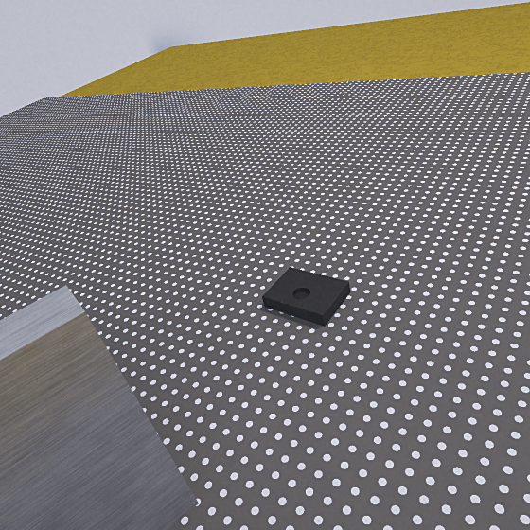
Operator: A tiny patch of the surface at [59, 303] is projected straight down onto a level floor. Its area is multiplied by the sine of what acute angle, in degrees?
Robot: 90 deg.
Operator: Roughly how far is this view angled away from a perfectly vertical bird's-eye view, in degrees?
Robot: 55 deg.
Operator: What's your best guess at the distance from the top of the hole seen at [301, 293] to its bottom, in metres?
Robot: 0.004 meters.
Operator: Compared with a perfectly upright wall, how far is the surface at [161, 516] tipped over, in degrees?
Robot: 0 deg.
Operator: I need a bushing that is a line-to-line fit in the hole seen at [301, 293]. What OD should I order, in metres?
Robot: 0.016 meters.
